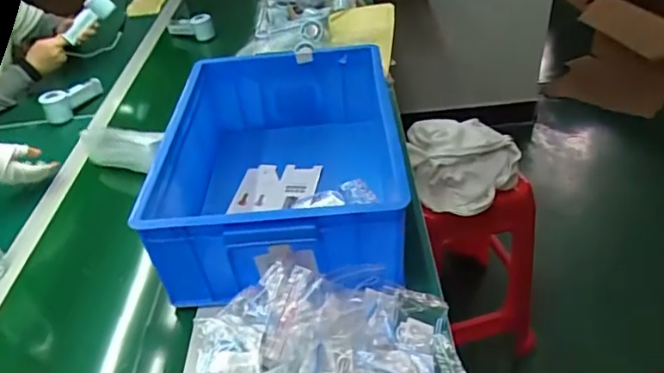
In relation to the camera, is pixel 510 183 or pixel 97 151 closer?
pixel 97 151

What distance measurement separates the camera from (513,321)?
4.539ft

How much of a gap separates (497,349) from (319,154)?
723 mm

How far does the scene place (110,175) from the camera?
1017 millimetres

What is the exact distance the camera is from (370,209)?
0.622 m

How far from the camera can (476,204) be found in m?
1.121

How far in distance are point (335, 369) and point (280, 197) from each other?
14.97 inches

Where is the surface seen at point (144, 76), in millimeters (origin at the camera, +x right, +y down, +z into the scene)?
(-538, -314, 1500)

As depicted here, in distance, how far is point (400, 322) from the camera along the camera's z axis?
661 mm

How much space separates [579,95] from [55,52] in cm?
210.5

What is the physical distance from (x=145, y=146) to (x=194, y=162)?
144mm

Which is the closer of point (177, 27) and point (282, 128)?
point (282, 128)

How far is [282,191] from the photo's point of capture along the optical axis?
3.002 feet

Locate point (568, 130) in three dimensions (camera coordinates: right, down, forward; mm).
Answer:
(1016, -241, 2247)

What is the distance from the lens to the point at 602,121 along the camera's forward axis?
2.309 metres

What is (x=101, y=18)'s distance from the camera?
1.330 m

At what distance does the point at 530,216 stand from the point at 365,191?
55.0cm

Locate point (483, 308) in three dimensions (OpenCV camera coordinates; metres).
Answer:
(0.385, 0.311, 1.329)

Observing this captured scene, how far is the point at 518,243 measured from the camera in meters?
1.258

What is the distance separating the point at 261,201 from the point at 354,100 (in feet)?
1.008

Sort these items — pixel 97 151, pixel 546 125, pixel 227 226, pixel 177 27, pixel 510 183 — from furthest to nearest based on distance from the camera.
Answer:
pixel 546 125
pixel 177 27
pixel 510 183
pixel 97 151
pixel 227 226

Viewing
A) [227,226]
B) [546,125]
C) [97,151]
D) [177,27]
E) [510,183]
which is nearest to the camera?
[227,226]

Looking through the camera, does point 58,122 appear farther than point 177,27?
No
